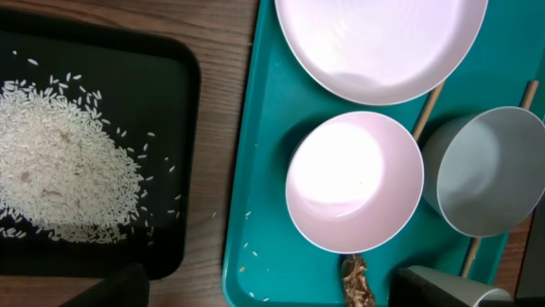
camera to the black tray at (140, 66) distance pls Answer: Around 24.6 cm.
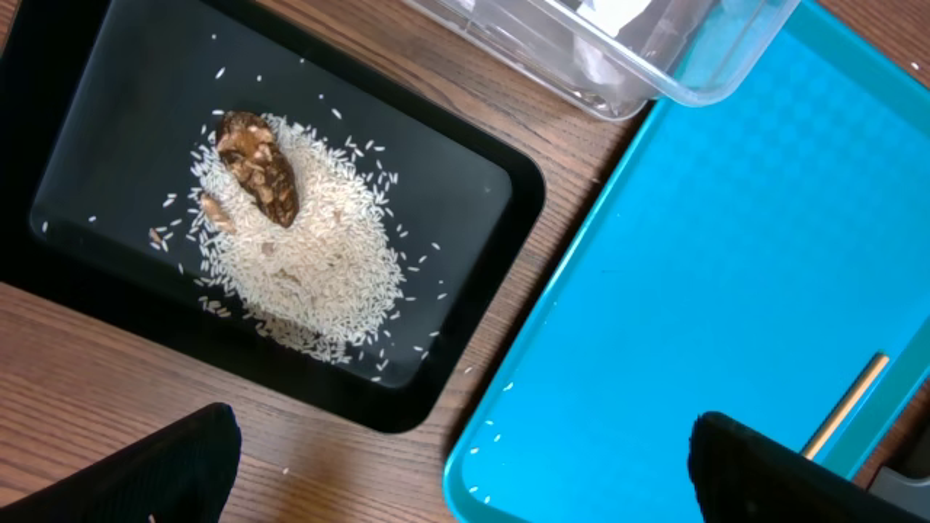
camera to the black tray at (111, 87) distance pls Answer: Around 25.9 cm.
